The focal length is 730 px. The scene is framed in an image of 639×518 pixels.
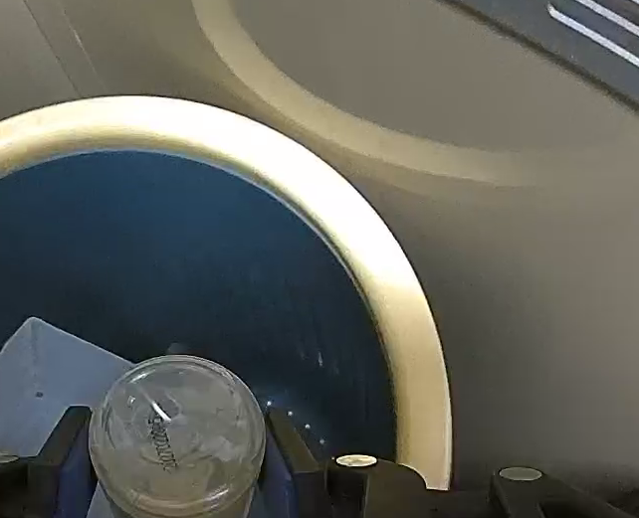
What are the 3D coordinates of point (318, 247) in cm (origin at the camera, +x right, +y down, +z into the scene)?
(-0.1, -0.5, 28.7)

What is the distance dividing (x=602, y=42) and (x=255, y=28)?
0.129 m

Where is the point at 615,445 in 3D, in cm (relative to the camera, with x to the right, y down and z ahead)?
(13.9, 8.4, 31.8)

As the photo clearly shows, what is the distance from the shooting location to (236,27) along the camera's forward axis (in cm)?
24.9

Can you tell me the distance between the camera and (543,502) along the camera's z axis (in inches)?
3.48

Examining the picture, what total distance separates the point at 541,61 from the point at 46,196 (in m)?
0.243

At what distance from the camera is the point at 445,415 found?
24.6cm

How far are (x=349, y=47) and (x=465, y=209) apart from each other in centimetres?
7.0

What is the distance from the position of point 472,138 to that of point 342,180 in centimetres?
7.3

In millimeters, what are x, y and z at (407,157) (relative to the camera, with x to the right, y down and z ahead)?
(30, -34, 248)

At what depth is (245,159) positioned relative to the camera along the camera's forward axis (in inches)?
11.26

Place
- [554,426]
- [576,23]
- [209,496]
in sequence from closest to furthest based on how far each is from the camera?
[209,496] → [576,23] → [554,426]

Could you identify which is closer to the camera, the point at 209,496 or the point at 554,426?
the point at 209,496

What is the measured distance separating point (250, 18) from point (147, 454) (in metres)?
0.161

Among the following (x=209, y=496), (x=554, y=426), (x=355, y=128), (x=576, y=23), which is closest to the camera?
(x=209, y=496)

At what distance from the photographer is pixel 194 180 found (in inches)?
12.08

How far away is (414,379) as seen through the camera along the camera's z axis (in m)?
0.249

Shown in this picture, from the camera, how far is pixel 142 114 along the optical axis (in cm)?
29.8

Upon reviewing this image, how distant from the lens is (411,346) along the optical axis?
0.253m

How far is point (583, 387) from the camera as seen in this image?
0.294 m
